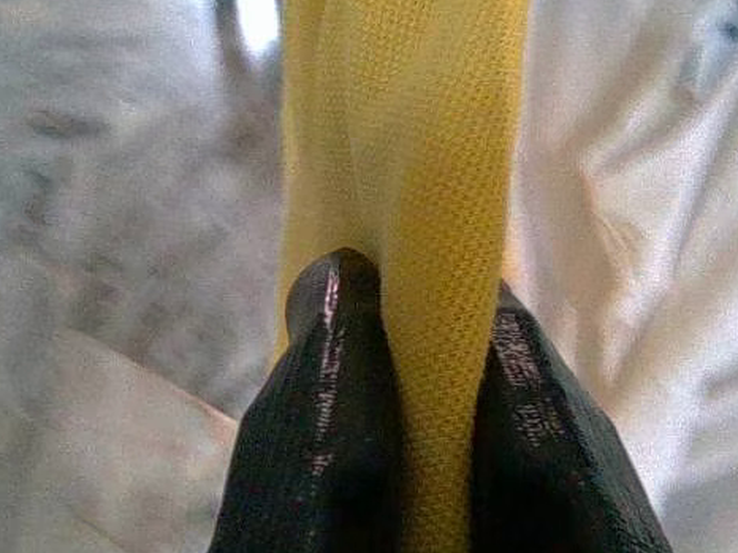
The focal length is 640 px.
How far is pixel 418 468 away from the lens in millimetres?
63

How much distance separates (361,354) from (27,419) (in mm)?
942

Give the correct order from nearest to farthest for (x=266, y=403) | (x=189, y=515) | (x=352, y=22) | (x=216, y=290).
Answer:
(x=266, y=403)
(x=352, y=22)
(x=189, y=515)
(x=216, y=290)

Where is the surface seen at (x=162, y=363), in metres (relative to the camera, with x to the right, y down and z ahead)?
(-0.298, 0.125, 0.923)

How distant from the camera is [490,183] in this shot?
6.3 centimetres

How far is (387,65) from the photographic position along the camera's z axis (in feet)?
0.25

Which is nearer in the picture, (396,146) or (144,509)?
(396,146)

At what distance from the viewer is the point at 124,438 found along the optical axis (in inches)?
33.70

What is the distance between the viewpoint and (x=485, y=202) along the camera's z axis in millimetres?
63

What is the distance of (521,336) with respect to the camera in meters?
0.07

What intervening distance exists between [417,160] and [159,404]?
89.1cm

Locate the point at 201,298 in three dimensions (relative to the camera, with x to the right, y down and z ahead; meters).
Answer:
(-0.260, 0.034, 0.996)

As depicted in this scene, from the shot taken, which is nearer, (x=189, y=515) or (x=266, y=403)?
(x=266, y=403)

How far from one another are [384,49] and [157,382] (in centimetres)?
89.8

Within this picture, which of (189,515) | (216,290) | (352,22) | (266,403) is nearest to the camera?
(266,403)

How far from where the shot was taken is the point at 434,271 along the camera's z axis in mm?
63

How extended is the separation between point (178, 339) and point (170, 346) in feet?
0.05

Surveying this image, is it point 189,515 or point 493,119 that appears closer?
point 493,119

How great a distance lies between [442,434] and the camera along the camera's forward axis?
6.3cm

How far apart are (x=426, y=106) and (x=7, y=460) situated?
93.9 cm

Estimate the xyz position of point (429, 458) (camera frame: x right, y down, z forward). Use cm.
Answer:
(0.6, 1.8, 6.3)

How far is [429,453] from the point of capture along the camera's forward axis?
6.3 cm
